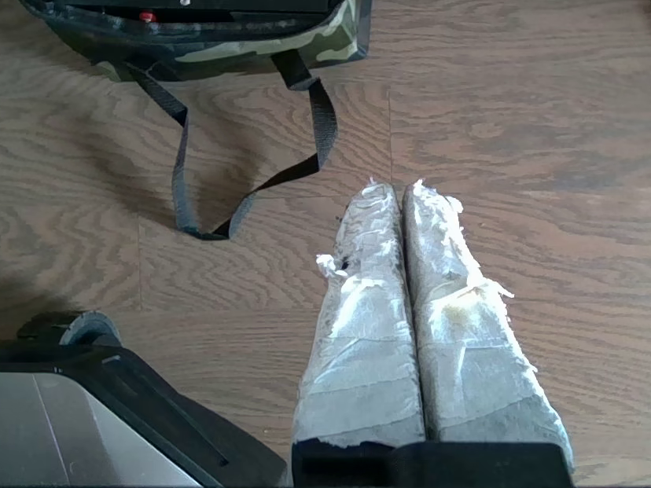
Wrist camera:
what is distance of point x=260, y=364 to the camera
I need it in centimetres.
60.6
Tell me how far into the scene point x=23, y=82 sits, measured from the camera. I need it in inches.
24.6
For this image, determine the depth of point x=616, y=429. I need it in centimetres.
56.0
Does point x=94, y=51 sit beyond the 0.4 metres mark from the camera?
yes
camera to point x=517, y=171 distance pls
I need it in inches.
22.1
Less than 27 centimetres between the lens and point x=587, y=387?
no
